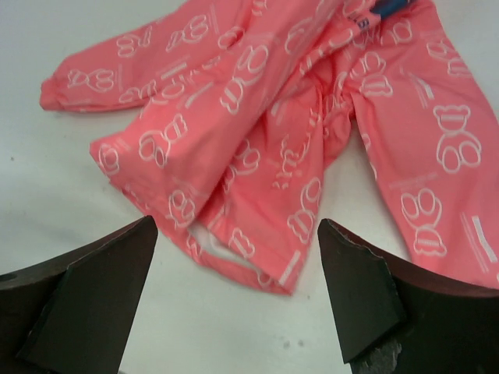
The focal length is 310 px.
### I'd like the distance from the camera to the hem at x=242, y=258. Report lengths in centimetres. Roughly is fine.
About 34 cm

